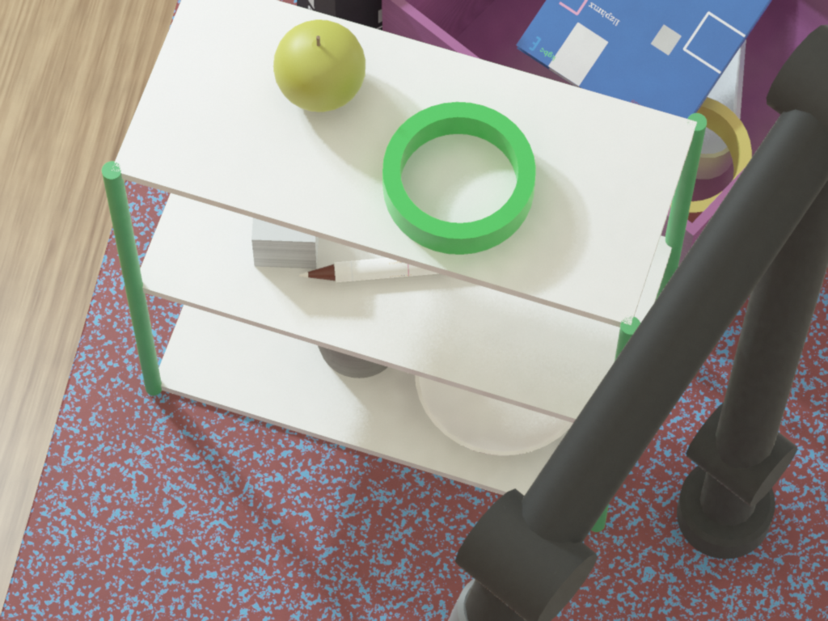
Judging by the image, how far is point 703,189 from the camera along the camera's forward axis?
2366mm

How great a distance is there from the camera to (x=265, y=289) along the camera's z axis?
2126mm

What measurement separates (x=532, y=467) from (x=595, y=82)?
295 millimetres

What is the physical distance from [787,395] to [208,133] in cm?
42.3

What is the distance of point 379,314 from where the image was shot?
6.950 feet

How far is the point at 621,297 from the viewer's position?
1927 mm

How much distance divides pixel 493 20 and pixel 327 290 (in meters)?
0.393

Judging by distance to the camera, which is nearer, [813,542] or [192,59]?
[192,59]

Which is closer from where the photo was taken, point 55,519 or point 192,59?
point 192,59

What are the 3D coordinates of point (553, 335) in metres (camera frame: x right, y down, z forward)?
(0.098, 0.017, 2.113)

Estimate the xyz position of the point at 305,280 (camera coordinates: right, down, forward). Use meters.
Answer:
(-0.077, -0.021, 2.129)

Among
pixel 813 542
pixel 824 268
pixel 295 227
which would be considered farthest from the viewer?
pixel 813 542

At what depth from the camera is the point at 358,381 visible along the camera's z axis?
229.3cm

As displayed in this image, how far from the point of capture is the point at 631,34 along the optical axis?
2.284m

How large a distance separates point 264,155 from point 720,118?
0.474 meters

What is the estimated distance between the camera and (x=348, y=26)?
200.7cm

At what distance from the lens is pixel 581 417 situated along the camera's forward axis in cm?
165.8

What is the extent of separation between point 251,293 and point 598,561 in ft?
1.124

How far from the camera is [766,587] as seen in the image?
7.336ft

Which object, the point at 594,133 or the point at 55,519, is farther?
the point at 55,519

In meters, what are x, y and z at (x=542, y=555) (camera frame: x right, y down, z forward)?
(0.070, 0.133, 1.647)

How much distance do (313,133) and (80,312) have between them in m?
1.086

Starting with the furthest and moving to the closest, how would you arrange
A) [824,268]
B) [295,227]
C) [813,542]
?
[813,542]
[295,227]
[824,268]
